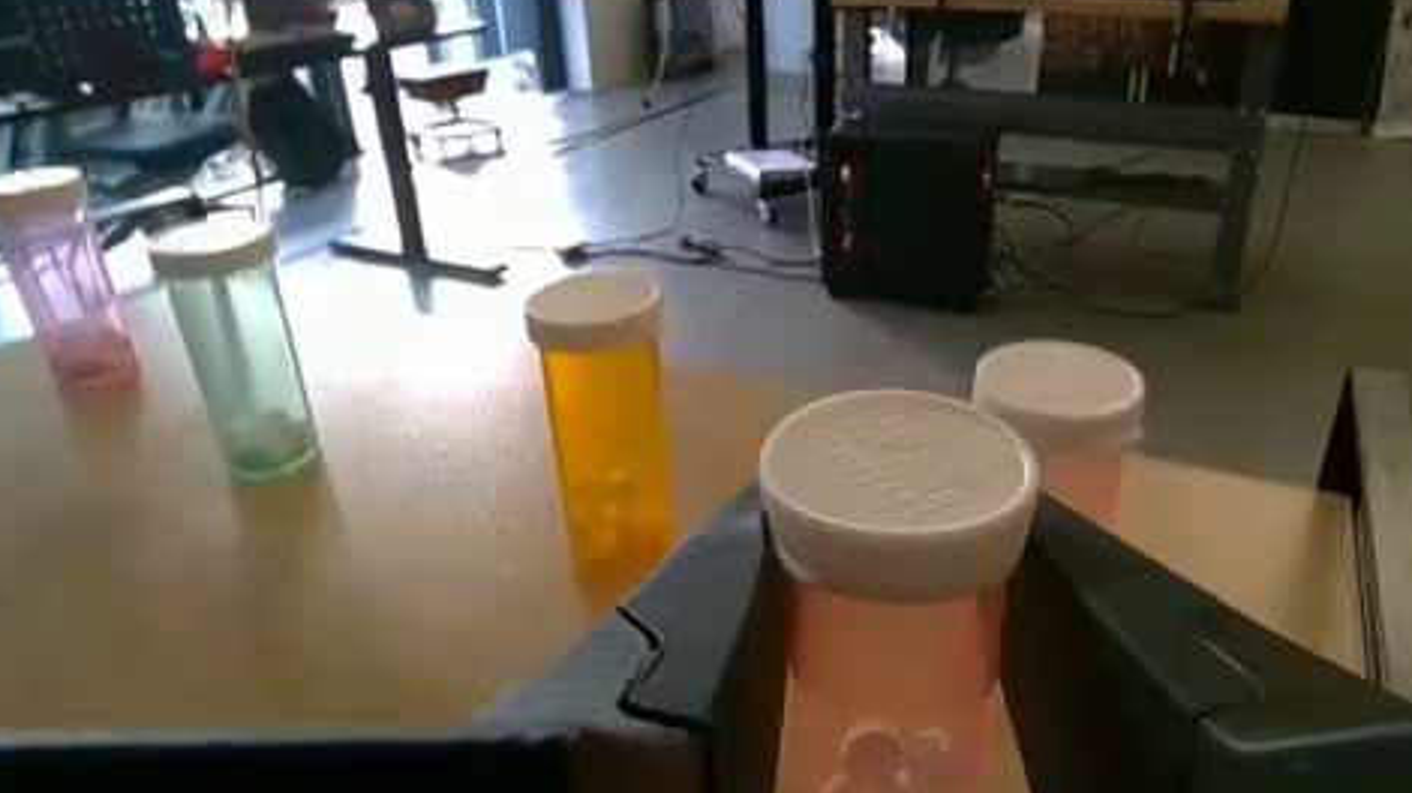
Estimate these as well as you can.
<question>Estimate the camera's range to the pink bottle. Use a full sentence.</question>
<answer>The range from the camera to the pink bottle is 27.8 cm.</answer>
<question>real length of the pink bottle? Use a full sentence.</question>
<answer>In the real world, the longest dimension of the pink bottle is about 6.7 cm.</answer>
